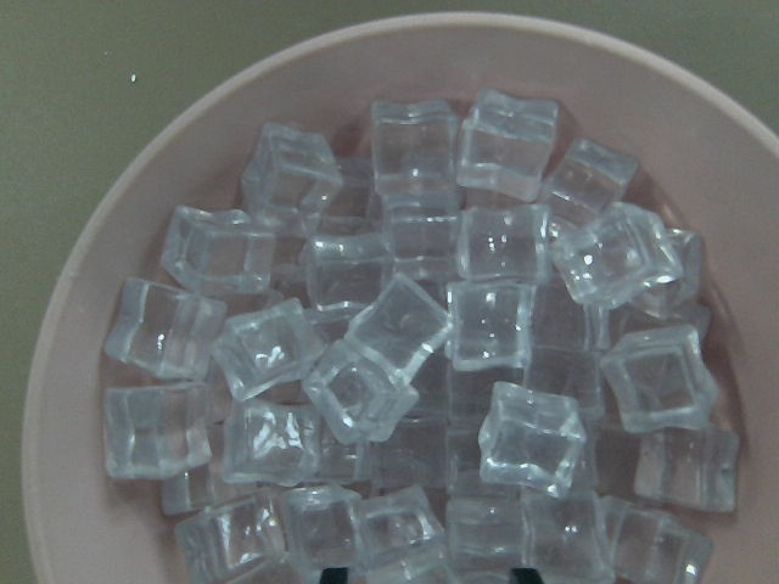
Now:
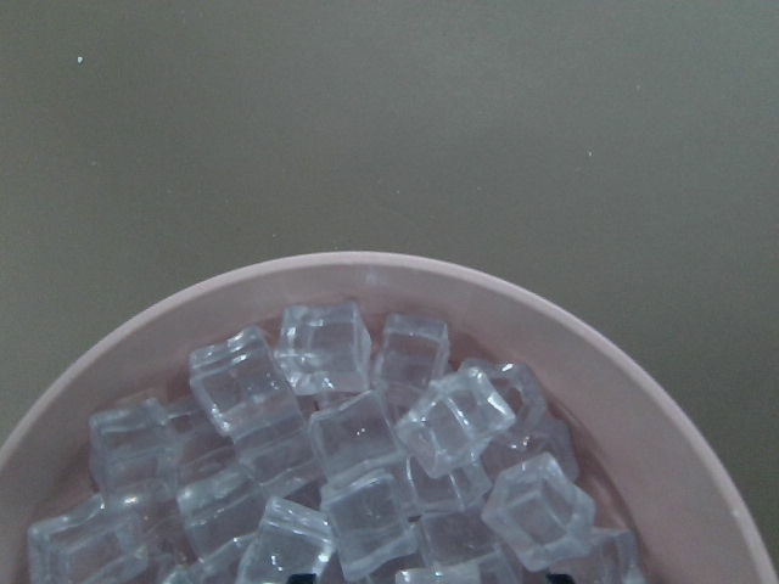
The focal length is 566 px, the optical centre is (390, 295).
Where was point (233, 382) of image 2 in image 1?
[401, 148]
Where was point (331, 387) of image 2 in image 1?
[497, 186]
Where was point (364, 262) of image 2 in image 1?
[602, 48]
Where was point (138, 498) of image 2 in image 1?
[277, 223]
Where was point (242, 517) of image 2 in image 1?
[364, 284]
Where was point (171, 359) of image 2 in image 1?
[352, 100]
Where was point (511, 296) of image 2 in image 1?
[748, 133]
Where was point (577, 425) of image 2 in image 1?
[725, 316]
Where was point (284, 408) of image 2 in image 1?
[440, 194]
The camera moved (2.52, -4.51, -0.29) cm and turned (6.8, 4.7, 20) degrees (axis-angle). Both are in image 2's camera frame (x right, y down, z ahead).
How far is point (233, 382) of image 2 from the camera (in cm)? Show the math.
In image 1: (401, 148)
Lens distortion: small
Corrected for the turn = (401, 148) rotated by (-6.8, -4.7, -20) degrees = (317, 229)
Disparity in y = 229 − 382 = -153 px
Pixels from centre = 229 − 295 = -66 px
Depth = (focal length × move down − pixels from centre × move ahead) / disparity = (566 × (-4.51) − (-66) × (-0.29)) / (-153) = (-2552.66 − 19.14) / (-153) = -2571.8 / (-153) = 16.8 cm
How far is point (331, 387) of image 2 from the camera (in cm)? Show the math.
In image 1: (497, 186)
Lens distortion: small
Corrected for the turn = (497, 186) rotated by (-6.8, -4.7, -20) degrees = (418, 233)
Disparity in y = 233 − 387 = -154 px
Pixels from centre = 233 − 295 = -62 px
Depth = (focal length × move down − pixels from centre × move ahead) / disparity = (566 × (-4.51) − (-62) × (-0.29)) / (-154) = (-2552.66 − 17.98) / (-154) = -2570.64 / (-154) = 16.7 cm
